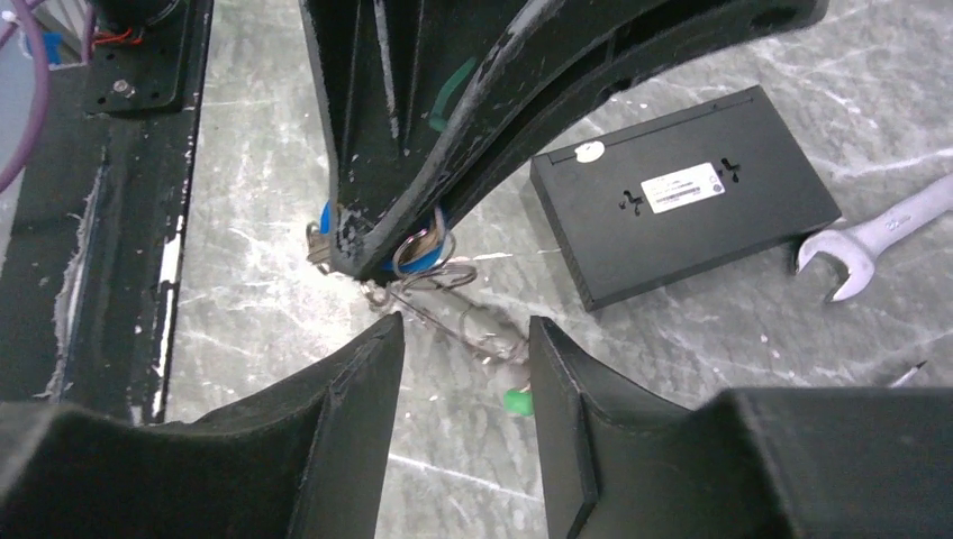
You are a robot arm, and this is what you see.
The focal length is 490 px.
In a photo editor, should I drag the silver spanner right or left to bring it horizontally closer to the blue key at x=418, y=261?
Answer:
left
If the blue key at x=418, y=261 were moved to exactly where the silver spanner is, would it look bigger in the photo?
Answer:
no
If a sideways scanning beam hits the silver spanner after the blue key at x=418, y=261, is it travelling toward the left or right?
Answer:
right
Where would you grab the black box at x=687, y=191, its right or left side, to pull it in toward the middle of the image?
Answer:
left
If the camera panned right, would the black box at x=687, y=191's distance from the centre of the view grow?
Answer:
no
